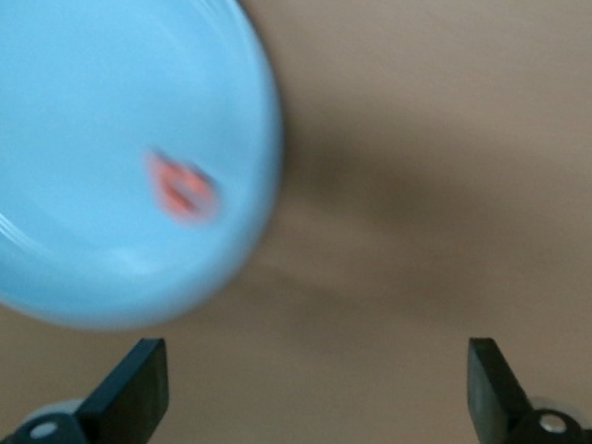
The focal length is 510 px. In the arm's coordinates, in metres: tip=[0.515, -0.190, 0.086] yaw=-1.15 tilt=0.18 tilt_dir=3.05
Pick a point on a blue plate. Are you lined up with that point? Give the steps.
Blue plate: pixel (58, 32)
Where the gripper would land: (347, 233)
Offset right in the picture ~ -0.135 m
Offset up in the picture ~ 0.102 m
Picture right, in the arm's axes = (cos(yaw), sin(yaw)) = (cos(-1.15), sin(-1.15)) = (0.408, -0.913)
Picture up, in the arm's axes = (-sin(yaw), cos(yaw)) = (0.913, 0.408)
Move = offset right * picture right + offset up * picture up = -0.135 * (0.408, -0.913) + 0.102 * (0.913, 0.408) = (0.038, 0.165) m
New position = tip + move = (0.515, -0.190) + (0.038, 0.165) = (0.553, -0.025) m
Length of the move = sqrt(0.038**2 + 0.165**2) = 0.169 m
Lined up (within 0.02 m)? 0.169 >= 0.02, so no
